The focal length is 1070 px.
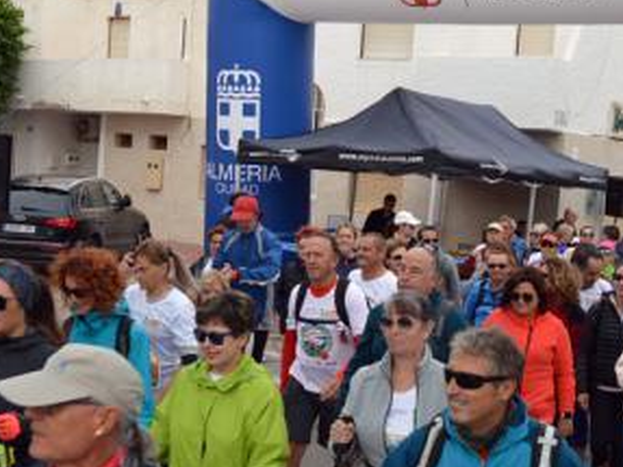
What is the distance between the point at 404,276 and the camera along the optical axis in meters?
6.10

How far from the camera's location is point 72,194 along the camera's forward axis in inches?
696

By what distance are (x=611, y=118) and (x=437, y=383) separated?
75.5 feet

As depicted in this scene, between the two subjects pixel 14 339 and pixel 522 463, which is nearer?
pixel 522 463

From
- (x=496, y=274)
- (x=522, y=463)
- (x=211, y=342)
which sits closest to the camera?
(x=522, y=463)

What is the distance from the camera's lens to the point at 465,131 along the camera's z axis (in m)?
13.8

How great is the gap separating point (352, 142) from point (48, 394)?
10.4 meters

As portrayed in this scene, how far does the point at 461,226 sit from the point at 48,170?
1208cm

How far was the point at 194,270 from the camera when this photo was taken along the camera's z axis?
1178cm

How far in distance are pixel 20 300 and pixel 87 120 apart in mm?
26970

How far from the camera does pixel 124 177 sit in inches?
1148

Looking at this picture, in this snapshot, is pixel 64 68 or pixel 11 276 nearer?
pixel 11 276

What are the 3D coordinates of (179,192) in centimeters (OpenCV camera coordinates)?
(-349, -108, 2813)

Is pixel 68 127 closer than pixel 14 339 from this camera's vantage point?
No

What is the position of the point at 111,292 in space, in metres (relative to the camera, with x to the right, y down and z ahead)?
(-0.89, 0.26, 4.73)

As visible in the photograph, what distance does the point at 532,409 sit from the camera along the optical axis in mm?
5965

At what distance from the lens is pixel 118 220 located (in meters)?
19.2

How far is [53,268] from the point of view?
4904 mm

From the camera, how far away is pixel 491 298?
7875mm

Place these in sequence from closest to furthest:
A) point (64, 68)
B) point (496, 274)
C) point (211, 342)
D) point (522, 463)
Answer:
point (522, 463) < point (211, 342) < point (496, 274) < point (64, 68)

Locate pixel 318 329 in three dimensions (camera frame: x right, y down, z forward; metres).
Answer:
(0.04, 0.56, 6.27)

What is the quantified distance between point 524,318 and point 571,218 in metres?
11.4

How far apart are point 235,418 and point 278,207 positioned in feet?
32.0
